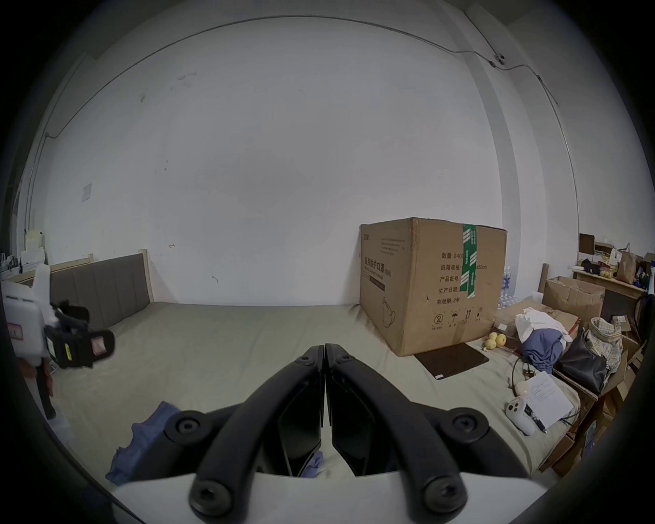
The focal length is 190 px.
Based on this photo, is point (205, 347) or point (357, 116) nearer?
point (205, 347)

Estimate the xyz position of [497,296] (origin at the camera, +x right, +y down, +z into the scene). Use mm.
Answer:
(768, 154, 650)

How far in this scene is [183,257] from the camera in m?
1.047

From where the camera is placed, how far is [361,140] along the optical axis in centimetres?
108.1

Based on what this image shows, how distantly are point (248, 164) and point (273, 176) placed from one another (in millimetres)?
184

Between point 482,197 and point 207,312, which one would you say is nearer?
point 207,312

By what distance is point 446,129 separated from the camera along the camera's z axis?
112.0 centimetres

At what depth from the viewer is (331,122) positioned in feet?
3.416

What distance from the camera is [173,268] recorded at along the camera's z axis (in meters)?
1.046

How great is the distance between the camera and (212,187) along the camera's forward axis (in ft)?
3.322

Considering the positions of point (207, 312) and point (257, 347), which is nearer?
point (257, 347)

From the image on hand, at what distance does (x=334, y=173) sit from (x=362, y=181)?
0.184 metres

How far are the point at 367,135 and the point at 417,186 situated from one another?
0.477 metres

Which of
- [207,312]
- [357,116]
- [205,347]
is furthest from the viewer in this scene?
[357,116]

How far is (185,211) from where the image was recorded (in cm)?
100.7

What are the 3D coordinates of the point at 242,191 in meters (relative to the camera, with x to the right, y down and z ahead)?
(-0.512, -0.428, 1.045)

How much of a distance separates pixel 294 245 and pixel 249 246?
27.7 centimetres

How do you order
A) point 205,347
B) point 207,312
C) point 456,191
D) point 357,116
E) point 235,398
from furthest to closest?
point 456,191, point 357,116, point 207,312, point 205,347, point 235,398

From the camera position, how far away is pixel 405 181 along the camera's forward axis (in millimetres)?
1157

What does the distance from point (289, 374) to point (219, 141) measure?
1.401 meters

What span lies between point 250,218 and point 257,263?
0.910 ft

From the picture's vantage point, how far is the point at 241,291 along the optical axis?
1.130 meters

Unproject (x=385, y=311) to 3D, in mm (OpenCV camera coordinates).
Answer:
(245, 210, 787)
